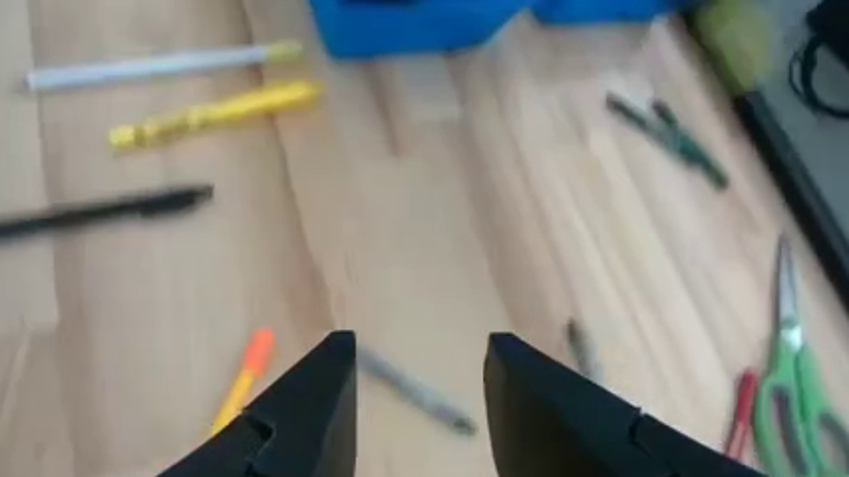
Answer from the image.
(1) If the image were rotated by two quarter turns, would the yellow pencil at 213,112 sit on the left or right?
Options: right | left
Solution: right
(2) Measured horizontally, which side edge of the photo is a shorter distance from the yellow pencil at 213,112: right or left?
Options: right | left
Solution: left
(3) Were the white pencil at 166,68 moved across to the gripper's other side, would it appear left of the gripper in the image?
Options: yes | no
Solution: no
